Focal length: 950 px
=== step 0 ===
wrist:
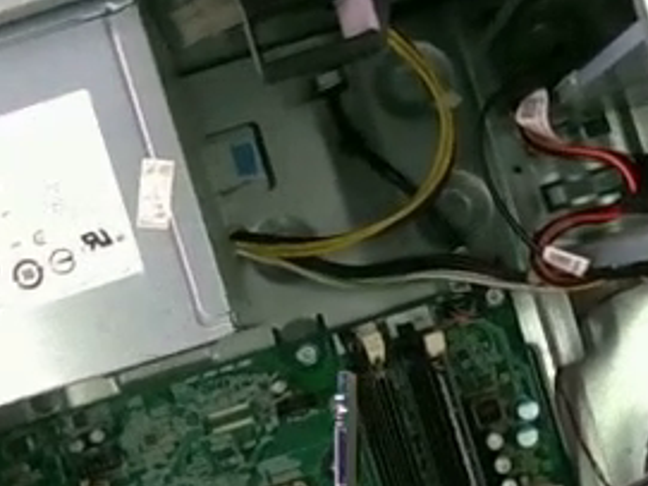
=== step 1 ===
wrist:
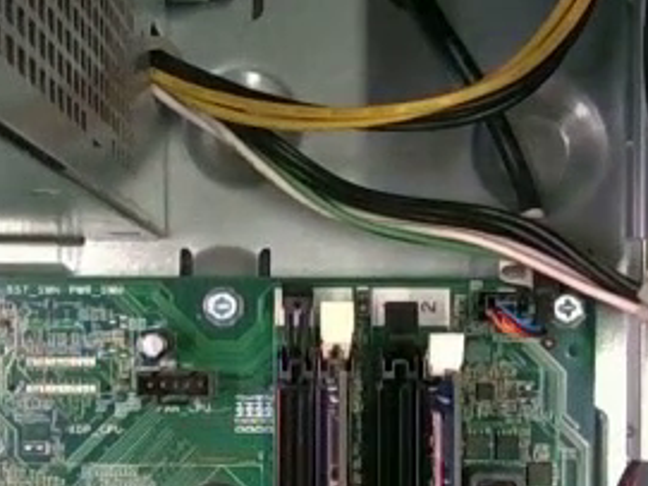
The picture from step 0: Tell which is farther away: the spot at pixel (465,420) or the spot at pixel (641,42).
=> The spot at pixel (465,420)
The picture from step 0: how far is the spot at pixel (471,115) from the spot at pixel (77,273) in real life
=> 7.9 inches
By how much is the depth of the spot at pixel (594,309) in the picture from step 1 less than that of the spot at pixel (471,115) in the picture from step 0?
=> 6.5 inches
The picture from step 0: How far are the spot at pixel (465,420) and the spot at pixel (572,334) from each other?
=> 2.4 inches
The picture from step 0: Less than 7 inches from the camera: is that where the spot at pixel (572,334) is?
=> No
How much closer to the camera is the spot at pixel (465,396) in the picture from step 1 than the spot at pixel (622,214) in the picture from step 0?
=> 3.5 inches
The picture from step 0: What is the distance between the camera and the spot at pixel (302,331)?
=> 14.0 inches
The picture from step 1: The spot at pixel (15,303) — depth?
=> 7.8 inches
